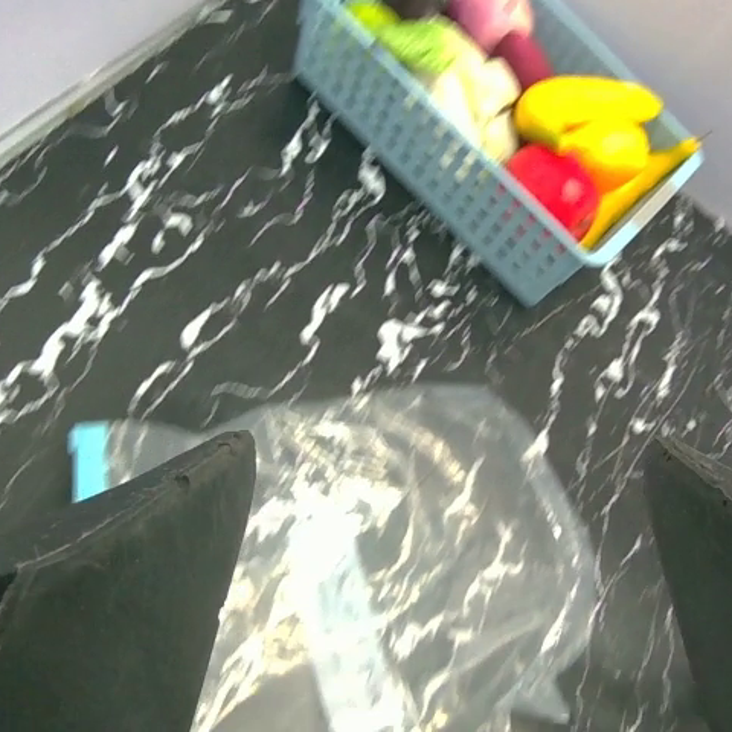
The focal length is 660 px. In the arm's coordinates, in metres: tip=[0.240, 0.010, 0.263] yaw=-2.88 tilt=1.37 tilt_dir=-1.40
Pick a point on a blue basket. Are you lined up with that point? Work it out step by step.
Blue basket: at (353, 75)
Going straight down, the gripper lands at: (257, 598)
Offset right in the picture ≈ 0.010 m
Offset up in the picture ≈ 0.357 m
Picture right, in the arm's axes = (cos(yaw), sin(yaw)) = (cos(-2.88), sin(-2.88)) = (-0.966, -0.259)
Picture up, in the arm's axes = (-sin(yaw), cos(yaw)) = (0.259, -0.966)
Move = offset right × picture right + offset up × picture up = 0.010 × (-0.966, -0.259) + 0.357 × (0.259, -0.966) = (0.083, -0.347) m
Goal = tip + move = (0.240, 0.010) + (0.083, -0.347) = (0.323, -0.337) m
Distance to move = √(0.083² + (-0.347)²) = 0.357 m
Lined up (within 0.02 m)? 0.357 ≥ 0.02, so no
